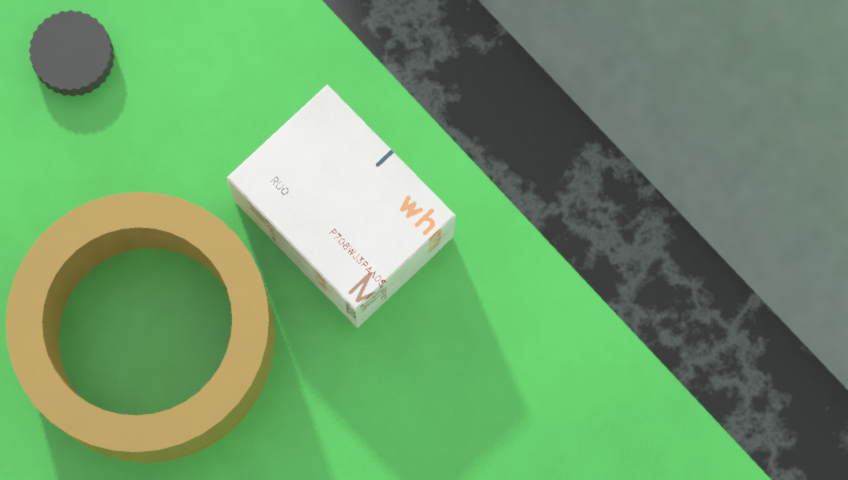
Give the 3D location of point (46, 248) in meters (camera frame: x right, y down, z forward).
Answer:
(-0.152, 0.003, 0.985)

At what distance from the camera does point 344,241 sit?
984 millimetres

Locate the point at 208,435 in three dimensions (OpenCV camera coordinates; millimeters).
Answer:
(-87, 79, 988)

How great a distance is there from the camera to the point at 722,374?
6.504ft

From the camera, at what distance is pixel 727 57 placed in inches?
62.35

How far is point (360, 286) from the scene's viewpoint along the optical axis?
3.219ft

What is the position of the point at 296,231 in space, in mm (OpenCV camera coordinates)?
(-51, -3, 985)

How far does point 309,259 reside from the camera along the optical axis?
3.225ft

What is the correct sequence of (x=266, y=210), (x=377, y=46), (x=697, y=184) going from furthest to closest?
(x=377, y=46)
(x=697, y=184)
(x=266, y=210)

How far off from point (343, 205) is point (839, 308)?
898 millimetres

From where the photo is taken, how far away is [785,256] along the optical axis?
1.833 metres

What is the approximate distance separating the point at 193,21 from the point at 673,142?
0.854 meters

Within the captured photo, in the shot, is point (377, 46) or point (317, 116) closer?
point (317, 116)

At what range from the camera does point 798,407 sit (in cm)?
197.8

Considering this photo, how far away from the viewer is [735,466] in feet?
3.348

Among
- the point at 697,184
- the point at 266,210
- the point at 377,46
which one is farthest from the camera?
the point at 377,46

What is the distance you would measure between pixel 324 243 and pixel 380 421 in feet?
0.283

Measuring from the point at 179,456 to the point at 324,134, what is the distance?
147mm

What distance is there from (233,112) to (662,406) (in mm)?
220

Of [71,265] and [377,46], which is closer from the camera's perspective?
[71,265]

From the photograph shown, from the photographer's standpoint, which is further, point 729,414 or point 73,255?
point 729,414

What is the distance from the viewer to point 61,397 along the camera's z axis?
97.5 cm

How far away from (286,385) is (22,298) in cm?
11.8
